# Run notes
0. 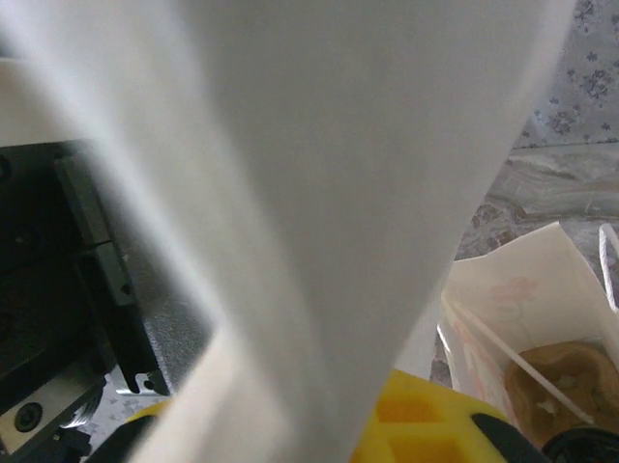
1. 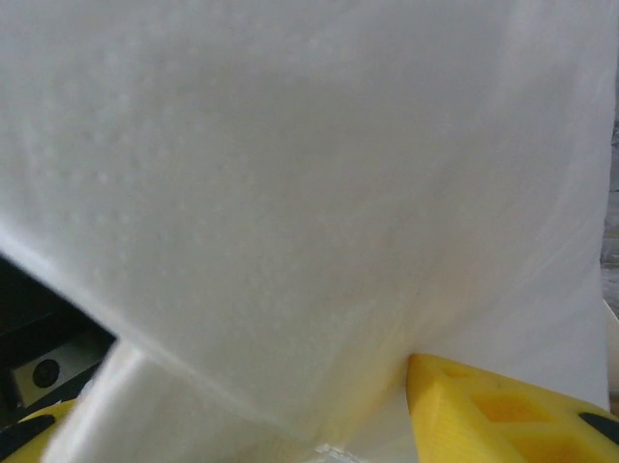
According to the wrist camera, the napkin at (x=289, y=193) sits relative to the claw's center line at 4.7 cm up.
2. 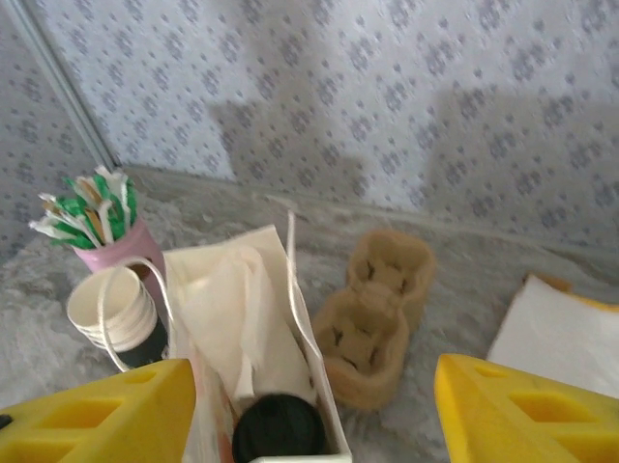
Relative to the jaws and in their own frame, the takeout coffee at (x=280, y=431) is 2.8 cm left, 24.6 cm down and 16.8 cm forward.
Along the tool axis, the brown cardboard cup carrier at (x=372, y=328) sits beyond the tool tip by 29.6 cm.
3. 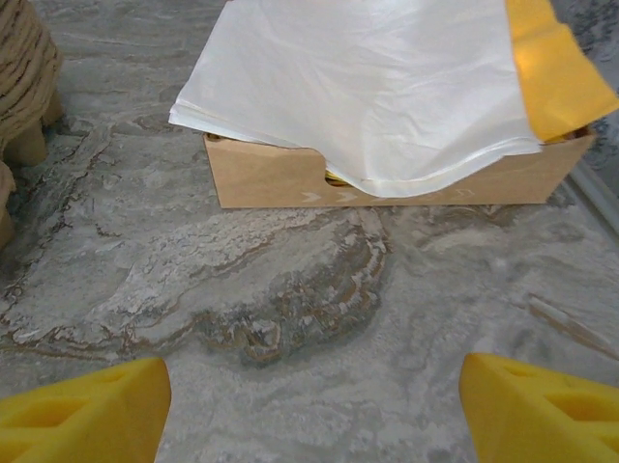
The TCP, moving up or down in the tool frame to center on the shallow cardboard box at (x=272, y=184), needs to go 0.6 cm up.
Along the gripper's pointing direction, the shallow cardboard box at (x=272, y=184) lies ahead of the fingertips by 13.4 cm.
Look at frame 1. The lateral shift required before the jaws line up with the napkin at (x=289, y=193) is 0.5 cm left.
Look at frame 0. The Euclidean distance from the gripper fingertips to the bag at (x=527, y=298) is 31.5 cm.
